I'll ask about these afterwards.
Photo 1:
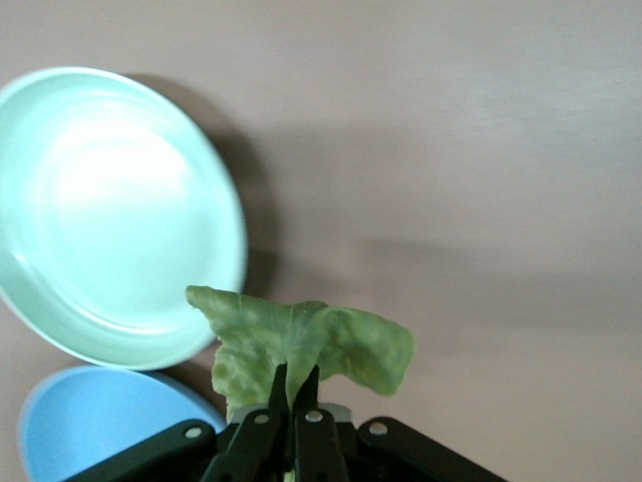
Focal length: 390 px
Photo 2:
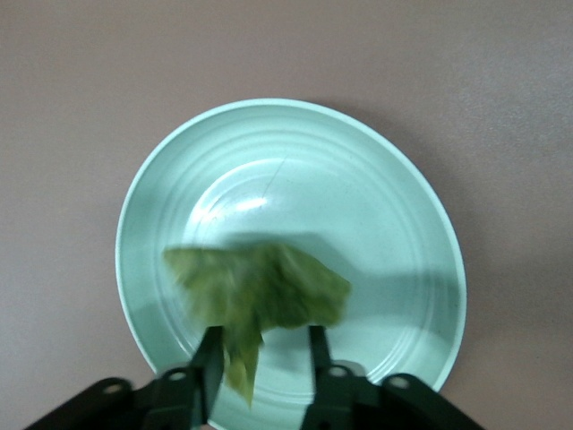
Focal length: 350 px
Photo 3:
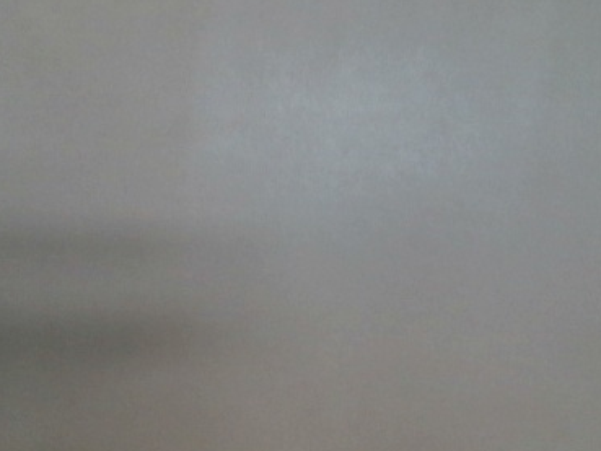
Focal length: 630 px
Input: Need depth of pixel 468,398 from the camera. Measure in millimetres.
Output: 652 millimeters.
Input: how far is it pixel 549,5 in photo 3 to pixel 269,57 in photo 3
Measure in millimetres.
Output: 274 millimeters.
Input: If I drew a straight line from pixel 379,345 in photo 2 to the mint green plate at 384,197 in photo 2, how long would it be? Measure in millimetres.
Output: 81 millimeters.
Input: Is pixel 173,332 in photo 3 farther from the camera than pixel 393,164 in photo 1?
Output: Yes.
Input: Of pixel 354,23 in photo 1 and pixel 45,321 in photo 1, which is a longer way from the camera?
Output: Pixel 45,321 in photo 1.
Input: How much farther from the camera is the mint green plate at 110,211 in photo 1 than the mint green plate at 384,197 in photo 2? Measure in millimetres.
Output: 88 millimeters.
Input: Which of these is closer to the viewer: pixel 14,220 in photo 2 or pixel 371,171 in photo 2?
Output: Pixel 371,171 in photo 2.
